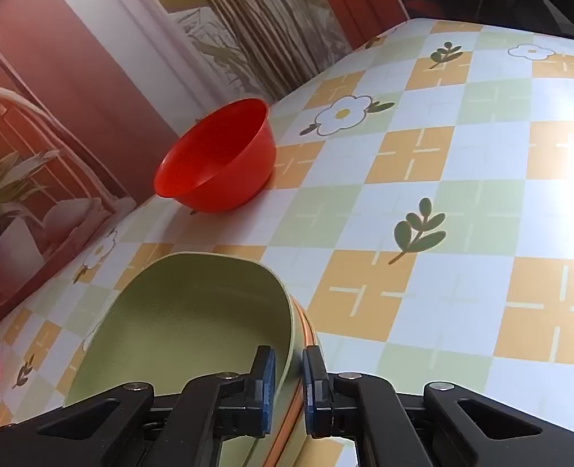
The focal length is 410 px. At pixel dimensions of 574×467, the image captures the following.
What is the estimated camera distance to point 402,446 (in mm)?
63

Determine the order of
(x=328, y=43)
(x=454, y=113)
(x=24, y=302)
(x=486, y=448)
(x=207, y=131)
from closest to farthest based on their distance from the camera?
(x=486, y=448), (x=454, y=113), (x=207, y=131), (x=24, y=302), (x=328, y=43)

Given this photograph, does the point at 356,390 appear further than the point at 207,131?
No

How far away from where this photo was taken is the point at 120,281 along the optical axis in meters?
0.38

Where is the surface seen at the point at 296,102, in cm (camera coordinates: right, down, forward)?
(1.0, -13.8, 42.9)

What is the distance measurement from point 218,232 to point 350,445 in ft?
0.69

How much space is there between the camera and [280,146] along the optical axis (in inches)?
15.10

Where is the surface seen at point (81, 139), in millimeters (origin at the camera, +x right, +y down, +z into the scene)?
(-284, -133, 527)

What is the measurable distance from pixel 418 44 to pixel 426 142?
16.5 centimetres

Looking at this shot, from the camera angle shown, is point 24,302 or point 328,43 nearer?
point 24,302

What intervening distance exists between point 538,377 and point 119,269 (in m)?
0.37

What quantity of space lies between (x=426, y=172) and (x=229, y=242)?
15.6 centimetres

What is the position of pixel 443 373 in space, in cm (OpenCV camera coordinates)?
(7.2, 6.4, 17.8)

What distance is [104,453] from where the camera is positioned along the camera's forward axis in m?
0.06

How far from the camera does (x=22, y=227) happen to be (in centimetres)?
54.6

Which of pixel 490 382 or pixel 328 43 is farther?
pixel 328 43

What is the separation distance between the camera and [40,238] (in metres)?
0.56

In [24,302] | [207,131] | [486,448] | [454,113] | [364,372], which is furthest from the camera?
[24,302]

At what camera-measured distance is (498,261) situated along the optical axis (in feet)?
0.65

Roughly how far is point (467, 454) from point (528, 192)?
0.645ft

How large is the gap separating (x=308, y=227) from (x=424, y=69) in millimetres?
191

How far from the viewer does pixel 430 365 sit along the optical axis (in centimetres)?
18.3

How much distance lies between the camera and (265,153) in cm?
32.5
